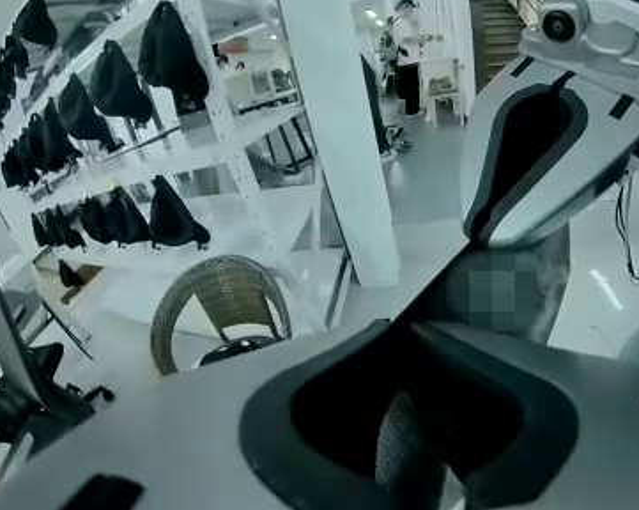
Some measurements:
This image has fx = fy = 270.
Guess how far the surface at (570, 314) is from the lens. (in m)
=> 0.897 m.
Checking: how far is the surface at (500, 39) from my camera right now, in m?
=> 2.390 m.
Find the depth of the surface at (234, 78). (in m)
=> 1.819 m.
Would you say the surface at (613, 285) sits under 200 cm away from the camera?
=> Yes.
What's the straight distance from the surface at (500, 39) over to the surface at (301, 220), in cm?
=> 404.9 cm.
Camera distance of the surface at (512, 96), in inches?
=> 3.8 in.
